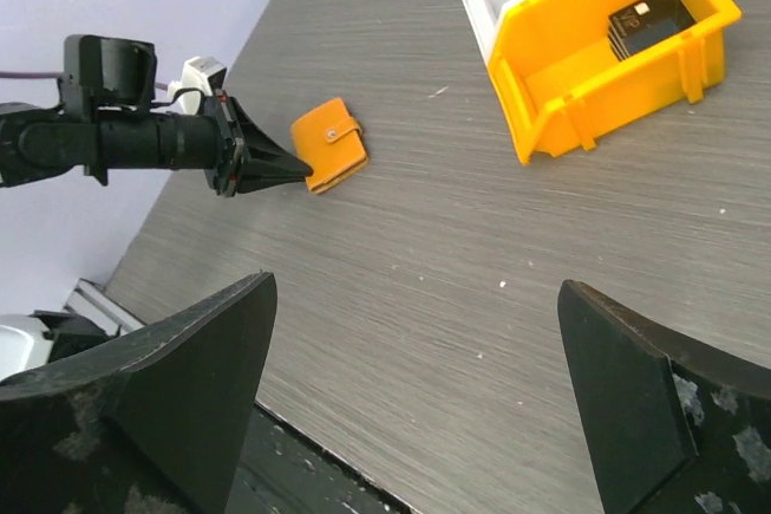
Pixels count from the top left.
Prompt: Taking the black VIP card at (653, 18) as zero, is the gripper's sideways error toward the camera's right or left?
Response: left

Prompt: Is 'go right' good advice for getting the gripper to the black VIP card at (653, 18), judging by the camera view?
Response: yes

